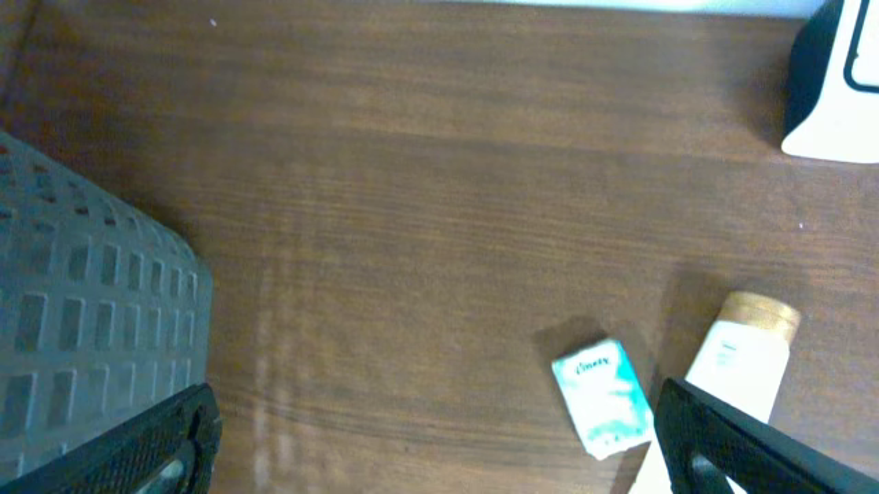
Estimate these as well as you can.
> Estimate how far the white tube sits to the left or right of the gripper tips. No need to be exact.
21 centimetres to the right
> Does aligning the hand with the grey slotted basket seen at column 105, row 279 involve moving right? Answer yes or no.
no
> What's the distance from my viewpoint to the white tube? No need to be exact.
32 centimetres
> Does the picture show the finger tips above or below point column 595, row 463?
above
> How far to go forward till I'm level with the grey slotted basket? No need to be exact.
15 centimetres
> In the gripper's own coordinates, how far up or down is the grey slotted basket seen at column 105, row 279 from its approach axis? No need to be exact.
6 centimetres down
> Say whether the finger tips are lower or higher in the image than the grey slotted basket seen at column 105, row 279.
lower
